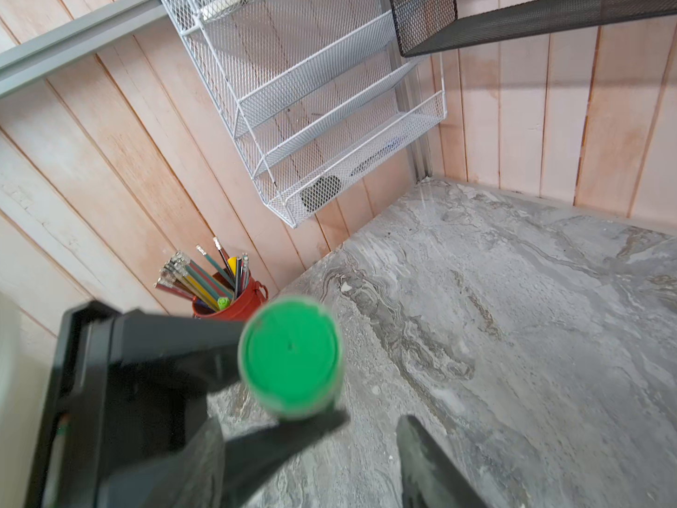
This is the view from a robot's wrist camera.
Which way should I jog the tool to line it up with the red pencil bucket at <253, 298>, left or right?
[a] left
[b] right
a
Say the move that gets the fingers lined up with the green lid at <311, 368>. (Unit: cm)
Left 0.1 centimeters; up 1.8 centimeters
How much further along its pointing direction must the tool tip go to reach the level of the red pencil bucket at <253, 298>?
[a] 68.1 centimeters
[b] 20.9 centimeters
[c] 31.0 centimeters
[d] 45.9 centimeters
c
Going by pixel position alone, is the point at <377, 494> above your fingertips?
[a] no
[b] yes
a
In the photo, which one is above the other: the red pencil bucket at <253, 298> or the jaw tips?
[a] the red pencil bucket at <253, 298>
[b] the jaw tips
a
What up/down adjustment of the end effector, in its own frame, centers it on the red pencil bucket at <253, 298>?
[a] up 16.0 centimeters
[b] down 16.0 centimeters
b
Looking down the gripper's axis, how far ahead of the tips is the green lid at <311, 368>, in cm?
0.8 centimeters
